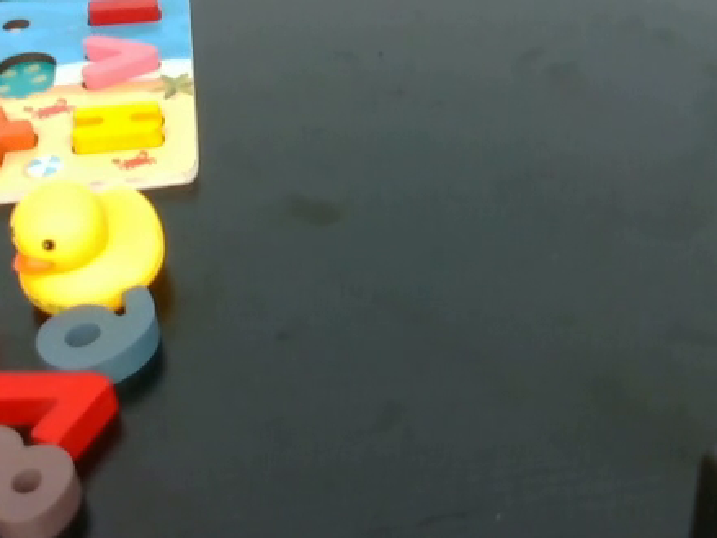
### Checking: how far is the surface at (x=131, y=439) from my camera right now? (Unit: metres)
about 0.276 metres

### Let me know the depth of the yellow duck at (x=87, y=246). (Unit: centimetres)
about 29.8 centimetres

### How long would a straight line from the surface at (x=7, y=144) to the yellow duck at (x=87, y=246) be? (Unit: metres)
about 0.098 metres

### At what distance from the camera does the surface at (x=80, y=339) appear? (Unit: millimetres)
about 294 millimetres

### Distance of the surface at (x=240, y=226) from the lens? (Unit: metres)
about 0.344 metres

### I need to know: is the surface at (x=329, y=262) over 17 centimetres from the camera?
yes

